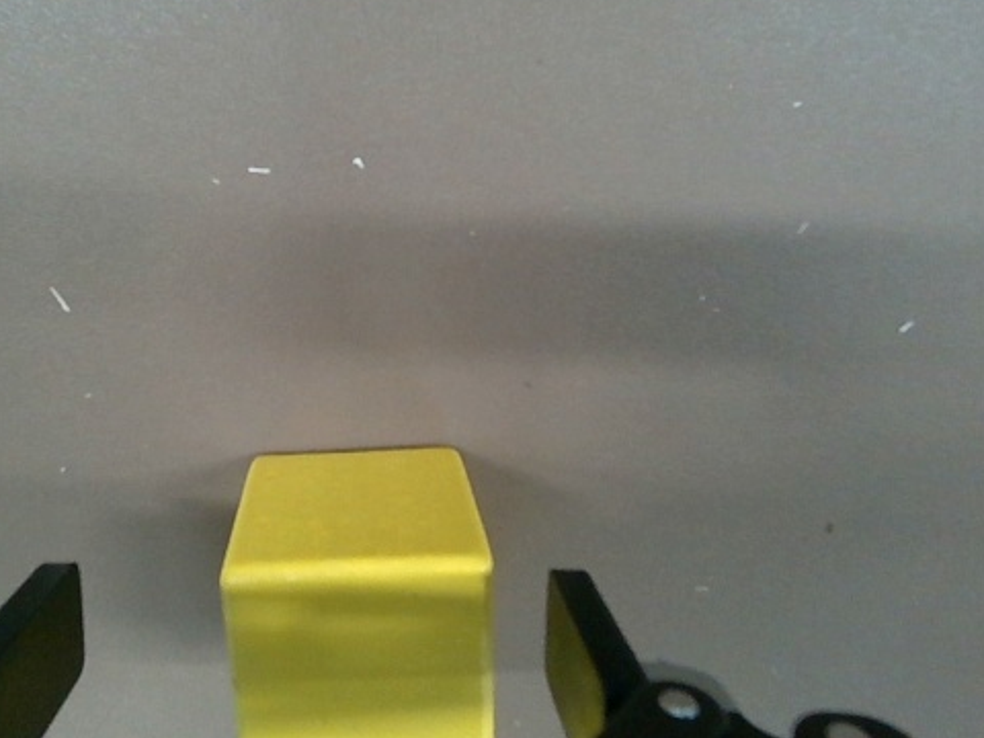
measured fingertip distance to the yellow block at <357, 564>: 25 millimeters
